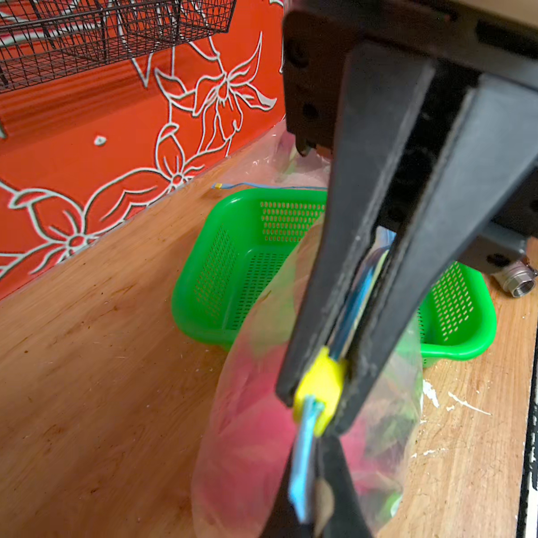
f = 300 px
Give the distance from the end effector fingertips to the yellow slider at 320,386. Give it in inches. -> 1.6
